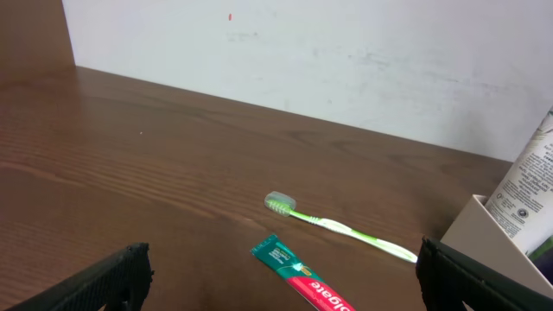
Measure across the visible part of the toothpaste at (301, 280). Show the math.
True span ≈ 2.3 cm
Edges: (294, 289), (311, 270)
Span in the image = sqrt((311 - 294)^2 + (289 - 270)^2) = 25 px
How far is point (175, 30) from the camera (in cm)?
57.4
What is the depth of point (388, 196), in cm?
42.2
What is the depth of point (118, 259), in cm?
7.9
